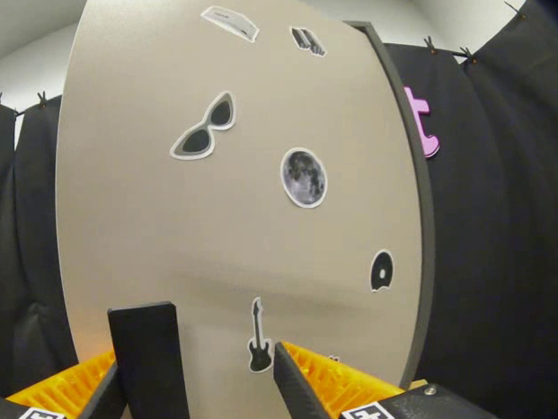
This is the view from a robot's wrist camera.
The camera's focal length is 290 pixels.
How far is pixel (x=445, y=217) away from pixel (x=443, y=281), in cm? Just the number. 22.9
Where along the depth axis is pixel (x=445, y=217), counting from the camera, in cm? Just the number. 84.8
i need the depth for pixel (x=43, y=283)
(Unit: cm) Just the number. 68.4
